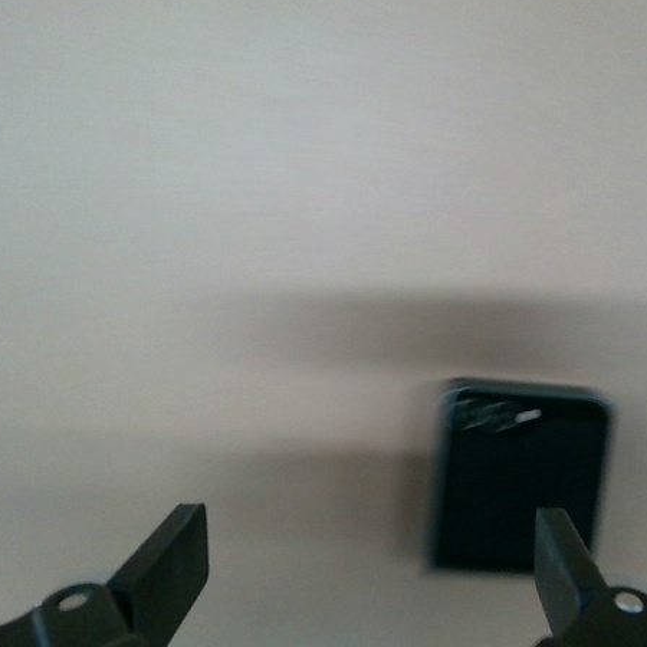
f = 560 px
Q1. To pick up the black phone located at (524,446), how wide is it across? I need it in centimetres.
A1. 6.8

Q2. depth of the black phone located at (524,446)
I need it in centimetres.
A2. 22.2

